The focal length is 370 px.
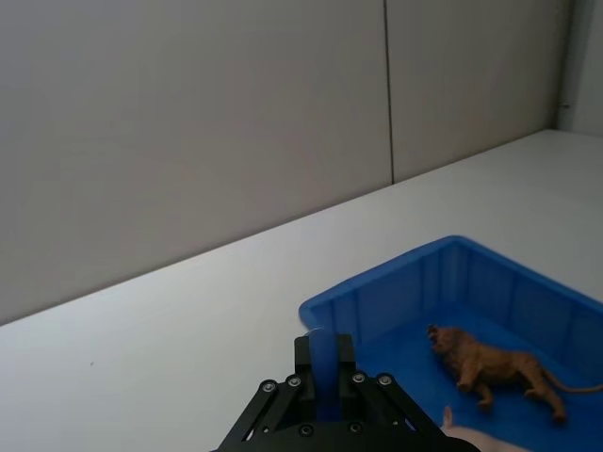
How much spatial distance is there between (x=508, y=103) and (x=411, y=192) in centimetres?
30.0

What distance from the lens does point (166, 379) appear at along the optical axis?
1.070 feet

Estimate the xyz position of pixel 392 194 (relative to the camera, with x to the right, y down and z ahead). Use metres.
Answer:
(0.146, -0.042, 0.607)

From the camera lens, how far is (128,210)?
0.461 m

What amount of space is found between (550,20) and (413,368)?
714 mm

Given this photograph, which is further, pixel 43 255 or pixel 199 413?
pixel 43 255

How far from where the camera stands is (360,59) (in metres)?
0.539

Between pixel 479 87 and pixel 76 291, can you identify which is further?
pixel 479 87

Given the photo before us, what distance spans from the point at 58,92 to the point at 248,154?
0.225 m

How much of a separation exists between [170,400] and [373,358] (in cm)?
17.4

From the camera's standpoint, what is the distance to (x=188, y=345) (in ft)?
1.186

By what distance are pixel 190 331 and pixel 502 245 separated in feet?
1.213

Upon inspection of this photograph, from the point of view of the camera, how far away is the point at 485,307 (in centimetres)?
33.3

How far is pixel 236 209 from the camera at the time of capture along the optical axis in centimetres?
53.2

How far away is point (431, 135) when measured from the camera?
0.652m

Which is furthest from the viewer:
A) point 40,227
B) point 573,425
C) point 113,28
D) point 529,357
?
point 40,227

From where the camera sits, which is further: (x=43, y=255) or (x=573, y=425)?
(x=43, y=255)

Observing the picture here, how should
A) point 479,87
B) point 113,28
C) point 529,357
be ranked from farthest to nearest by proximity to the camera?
point 479,87 → point 113,28 → point 529,357

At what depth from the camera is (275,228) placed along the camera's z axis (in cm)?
55.4

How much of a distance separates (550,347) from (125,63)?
489 mm

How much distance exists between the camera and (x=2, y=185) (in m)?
0.390

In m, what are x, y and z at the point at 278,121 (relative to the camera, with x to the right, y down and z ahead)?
(-0.034, -0.138, 0.514)

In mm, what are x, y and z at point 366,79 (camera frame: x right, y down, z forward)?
(96, -211, 556)
